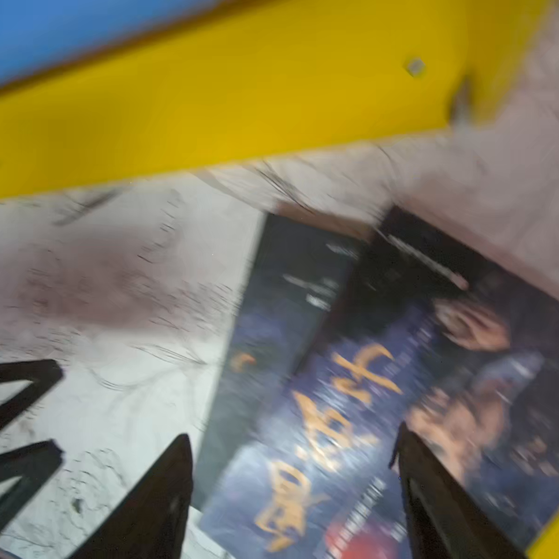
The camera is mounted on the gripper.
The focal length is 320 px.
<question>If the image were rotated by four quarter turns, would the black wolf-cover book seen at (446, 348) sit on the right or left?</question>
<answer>right</answer>
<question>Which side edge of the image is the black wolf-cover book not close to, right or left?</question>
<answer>left</answer>
